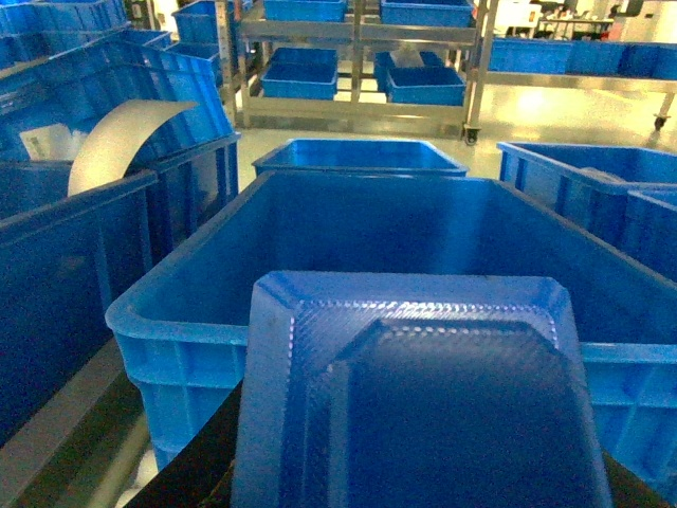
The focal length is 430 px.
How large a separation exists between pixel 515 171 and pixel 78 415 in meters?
0.866

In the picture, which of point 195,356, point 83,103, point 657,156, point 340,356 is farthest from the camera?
point 657,156

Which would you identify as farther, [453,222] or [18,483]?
[453,222]

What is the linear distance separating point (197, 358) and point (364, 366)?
148 mm

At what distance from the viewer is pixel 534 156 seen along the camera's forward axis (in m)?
0.804

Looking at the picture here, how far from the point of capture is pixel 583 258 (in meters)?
0.352

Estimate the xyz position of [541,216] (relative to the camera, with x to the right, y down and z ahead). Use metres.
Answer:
(0.195, -0.049, 0.432)

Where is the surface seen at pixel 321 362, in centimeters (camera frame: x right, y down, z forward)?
(-0.4, 1.6, 6.9)

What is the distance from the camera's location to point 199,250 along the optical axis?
0.296m

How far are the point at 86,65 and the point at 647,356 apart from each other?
67.8cm

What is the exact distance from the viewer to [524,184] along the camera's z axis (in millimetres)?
876

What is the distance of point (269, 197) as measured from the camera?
55.3 cm

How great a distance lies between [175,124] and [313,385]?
2.330 ft

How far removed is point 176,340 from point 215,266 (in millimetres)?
149

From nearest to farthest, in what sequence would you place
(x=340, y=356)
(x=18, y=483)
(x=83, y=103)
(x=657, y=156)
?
1. (x=340, y=356)
2. (x=18, y=483)
3. (x=83, y=103)
4. (x=657, y=156)

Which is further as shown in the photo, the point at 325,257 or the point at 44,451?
the point at 325,257

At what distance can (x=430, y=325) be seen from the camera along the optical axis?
73 mm

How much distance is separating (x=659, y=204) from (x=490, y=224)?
0.187m

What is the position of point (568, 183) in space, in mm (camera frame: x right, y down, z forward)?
(353, -130, 684)

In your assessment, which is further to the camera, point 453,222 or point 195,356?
point 453,222

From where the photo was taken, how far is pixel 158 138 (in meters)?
0.627

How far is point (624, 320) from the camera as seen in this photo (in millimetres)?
296

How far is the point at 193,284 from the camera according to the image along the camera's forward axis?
285mm
